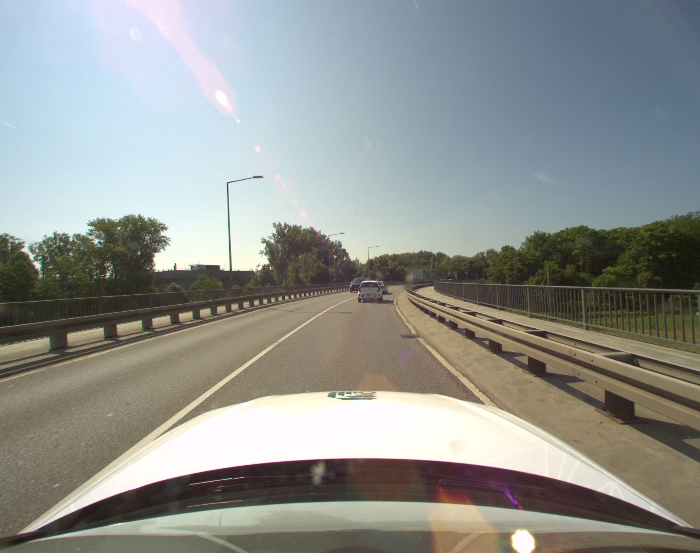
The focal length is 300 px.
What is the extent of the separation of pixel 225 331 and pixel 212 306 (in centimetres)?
416

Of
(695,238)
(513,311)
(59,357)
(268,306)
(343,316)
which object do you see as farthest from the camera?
(695,238)

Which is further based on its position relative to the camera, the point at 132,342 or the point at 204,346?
the point at 132,342

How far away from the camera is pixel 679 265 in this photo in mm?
74740

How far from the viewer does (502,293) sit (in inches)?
442

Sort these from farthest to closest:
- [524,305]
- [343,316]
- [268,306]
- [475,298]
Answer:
[268,306]
[475,298]
[343,316]
[524,305]

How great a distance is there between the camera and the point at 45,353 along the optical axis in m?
6.06

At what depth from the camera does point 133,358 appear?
5.84 metres

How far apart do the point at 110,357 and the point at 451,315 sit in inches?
294

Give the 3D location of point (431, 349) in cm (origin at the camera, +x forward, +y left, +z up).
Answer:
(607, -166, -148)

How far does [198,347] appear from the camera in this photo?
677cm

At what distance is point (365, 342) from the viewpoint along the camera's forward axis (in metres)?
7.13

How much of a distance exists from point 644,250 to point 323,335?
341 ft

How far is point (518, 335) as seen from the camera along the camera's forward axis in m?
4.01

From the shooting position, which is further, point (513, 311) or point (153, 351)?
point (513, 311)

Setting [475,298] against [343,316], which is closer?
[343,316]

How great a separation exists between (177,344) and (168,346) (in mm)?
186

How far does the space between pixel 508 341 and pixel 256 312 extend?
12228 mm

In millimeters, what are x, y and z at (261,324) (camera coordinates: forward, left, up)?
(10221, 3070, -1655)

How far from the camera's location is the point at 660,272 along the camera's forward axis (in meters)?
76.7

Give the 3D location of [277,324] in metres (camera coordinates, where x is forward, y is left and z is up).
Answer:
(10.40, 2.57, -1.65)

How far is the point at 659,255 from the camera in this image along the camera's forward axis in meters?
74.6

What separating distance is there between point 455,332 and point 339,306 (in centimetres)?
994
